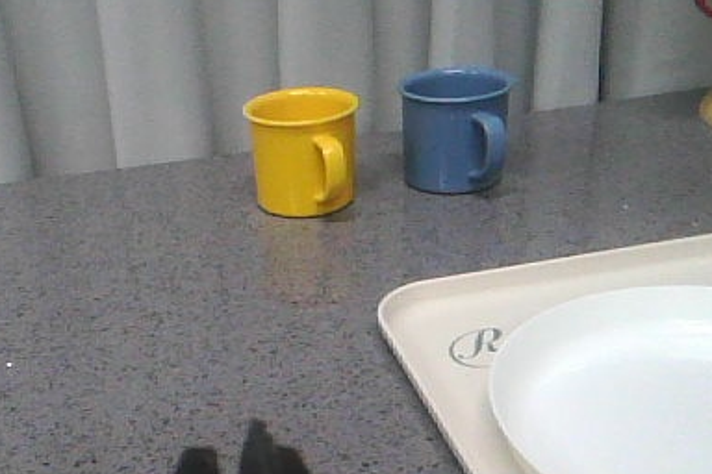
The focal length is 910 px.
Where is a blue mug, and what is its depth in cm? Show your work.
Pixel: (455, 106)
Edge pixels: (403, 129), (505, 129)
Size in the image = 505 - 403 = 102 px
Physical size ~ 7.2 cm
Depth = focal length * physical size / size in the image = 910 * 7.2 / 102 = 64.2 cm
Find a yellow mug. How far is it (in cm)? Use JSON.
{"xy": [303, 124], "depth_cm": 57.1}
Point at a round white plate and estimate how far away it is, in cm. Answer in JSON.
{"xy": [670, 411], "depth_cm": 38.3}
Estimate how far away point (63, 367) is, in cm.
46.3
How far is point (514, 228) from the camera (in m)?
0.564
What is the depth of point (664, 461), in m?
0.355
